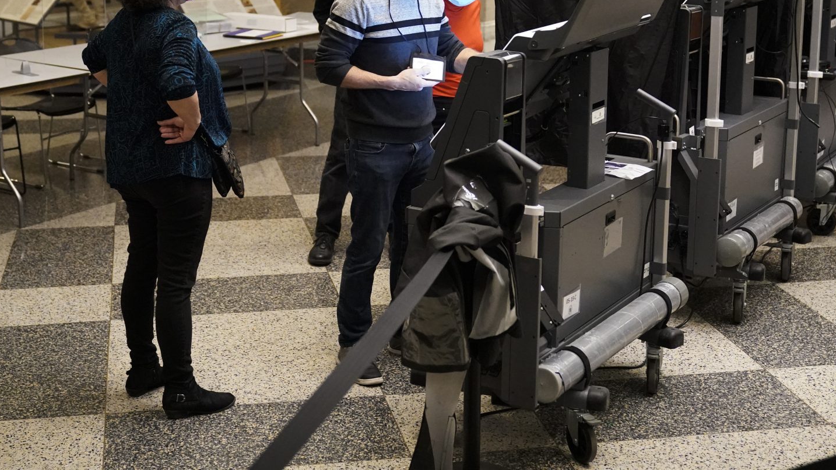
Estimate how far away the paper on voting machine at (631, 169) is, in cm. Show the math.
Edges: (604, 164), (652, 171)
True size: about 15.6 cm
Size in pixels = sqrt((652 - 604)^2 + (171 - 164)^2) = 49 px
Focal length: about 1150 px
Distance from the camera = focal length * true size / size in pixels = 1150 * 15.6 / 49 = 366.1 cm
